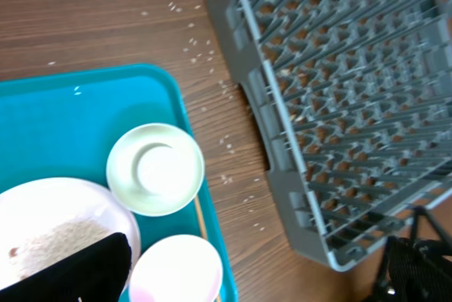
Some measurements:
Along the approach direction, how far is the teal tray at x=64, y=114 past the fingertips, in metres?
~0.26 metres
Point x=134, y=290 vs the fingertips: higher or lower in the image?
lower
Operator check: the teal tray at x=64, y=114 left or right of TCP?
left
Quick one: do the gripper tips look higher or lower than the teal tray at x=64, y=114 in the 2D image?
lower
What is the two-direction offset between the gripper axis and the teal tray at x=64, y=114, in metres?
left 0.26 metres, down 0.04 metres
